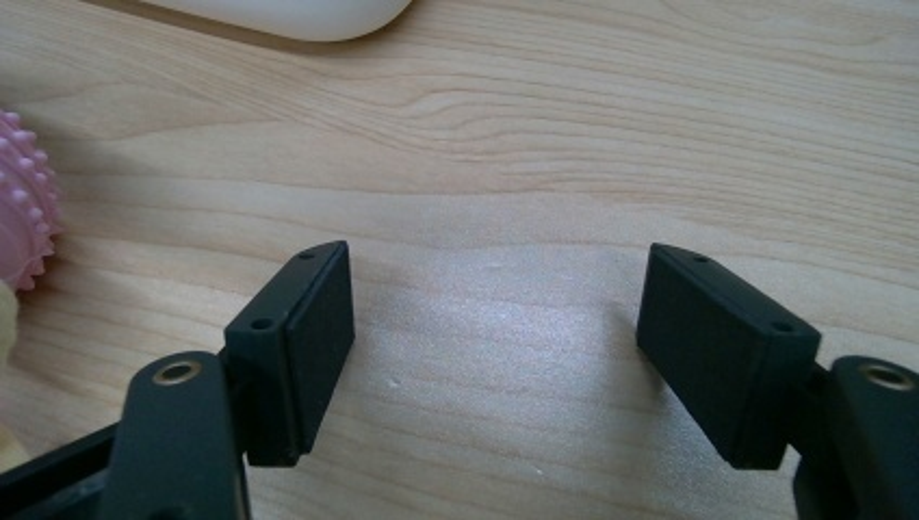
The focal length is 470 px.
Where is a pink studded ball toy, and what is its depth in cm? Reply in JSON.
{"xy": [29, 213], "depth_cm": 9.3}
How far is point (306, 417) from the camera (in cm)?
6.8
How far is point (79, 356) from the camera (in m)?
0.10
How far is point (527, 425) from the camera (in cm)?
9.6
